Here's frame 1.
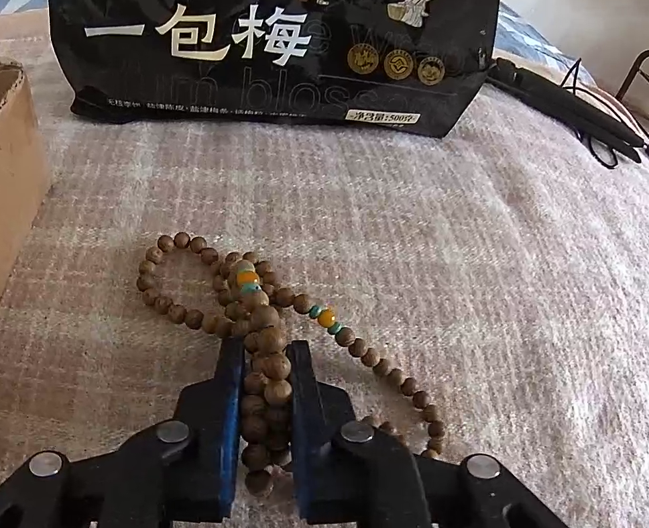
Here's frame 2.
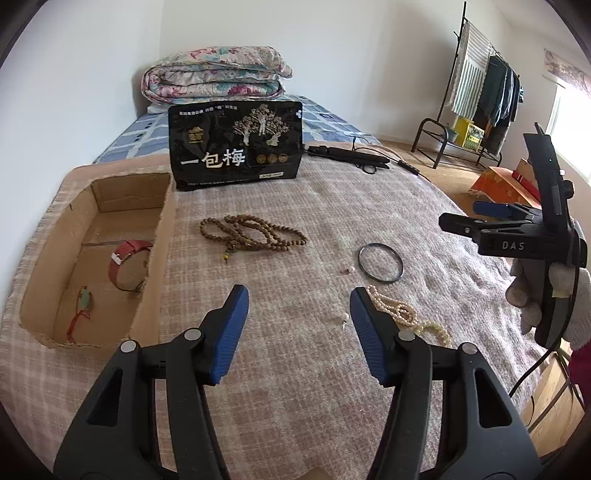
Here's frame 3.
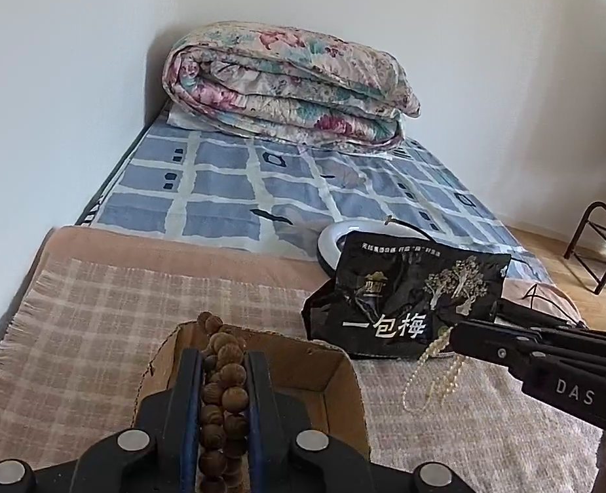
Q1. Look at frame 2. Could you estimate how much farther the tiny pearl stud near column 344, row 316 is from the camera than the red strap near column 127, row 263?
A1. About 4.9 cm further away.

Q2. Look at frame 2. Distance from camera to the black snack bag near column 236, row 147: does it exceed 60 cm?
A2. no

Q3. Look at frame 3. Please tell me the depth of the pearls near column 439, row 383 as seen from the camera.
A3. 44.9 cm from the camera.

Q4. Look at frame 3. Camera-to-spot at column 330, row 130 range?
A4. About 114.5 cm from the camera.

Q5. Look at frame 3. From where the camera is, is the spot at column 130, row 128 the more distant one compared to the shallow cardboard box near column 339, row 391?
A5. yes

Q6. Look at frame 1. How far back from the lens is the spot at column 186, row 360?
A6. Depth: 13.1 cm.

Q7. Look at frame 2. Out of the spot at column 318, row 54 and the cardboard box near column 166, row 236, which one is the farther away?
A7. The spot at column 318, row 54 is more distant.

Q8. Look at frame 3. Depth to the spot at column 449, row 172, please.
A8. Around 135.0 cm.

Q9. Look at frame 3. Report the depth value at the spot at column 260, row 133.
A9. It's about 110.2 cm away.

